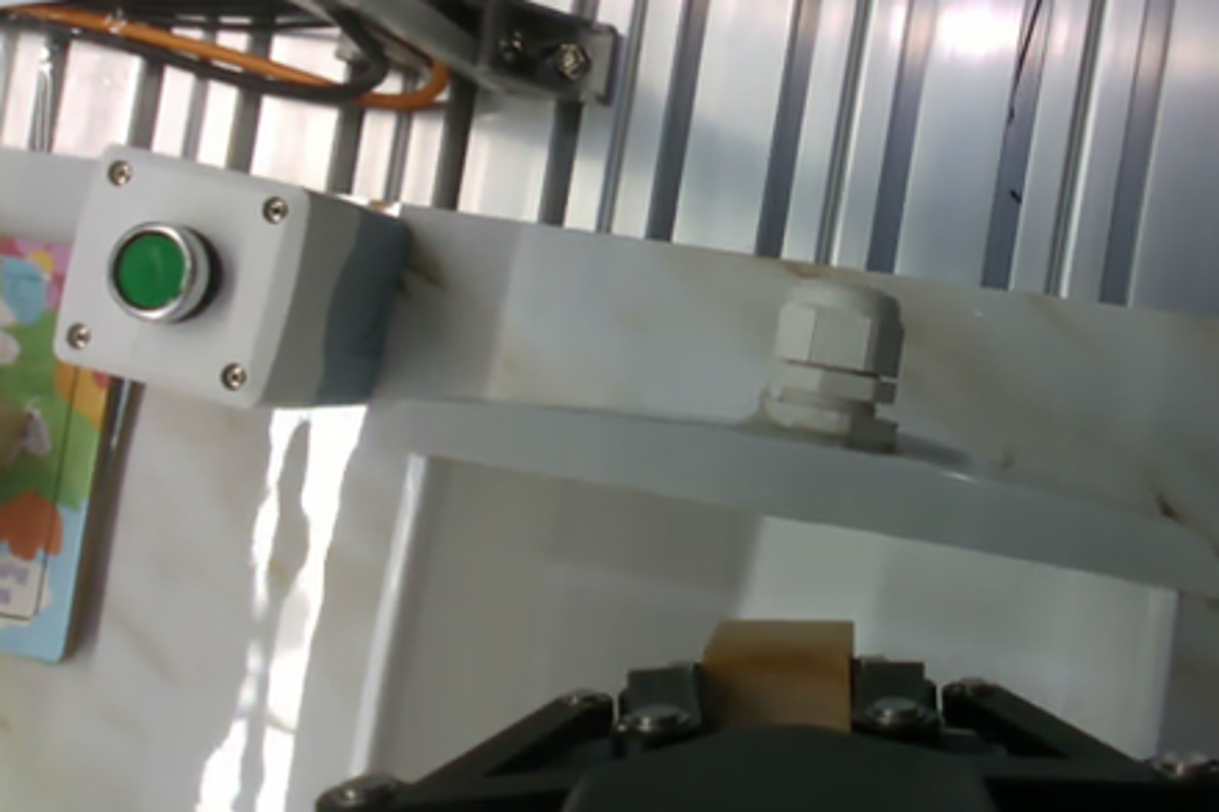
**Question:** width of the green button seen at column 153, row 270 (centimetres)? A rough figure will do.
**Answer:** 2 cm

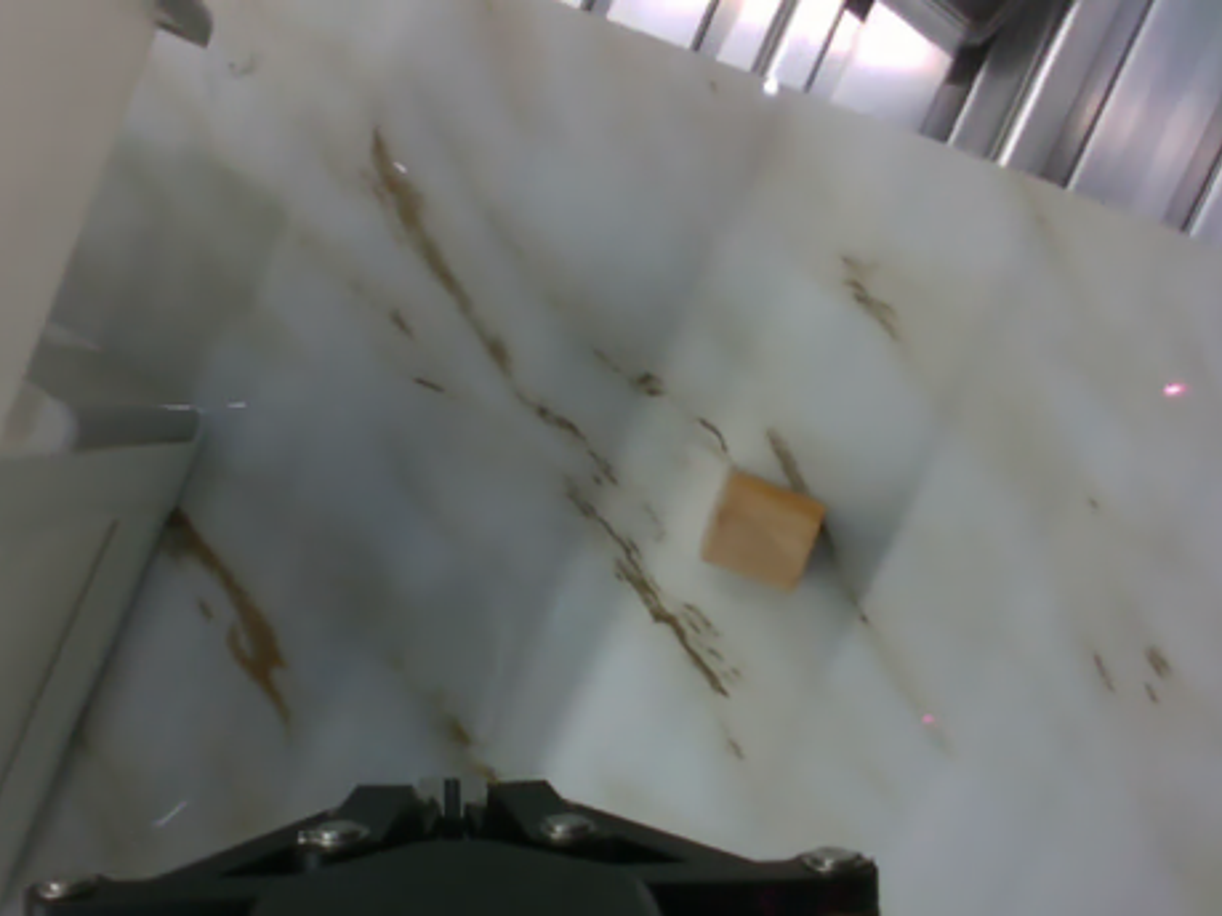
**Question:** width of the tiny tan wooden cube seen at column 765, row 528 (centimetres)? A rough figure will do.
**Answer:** 3 cm

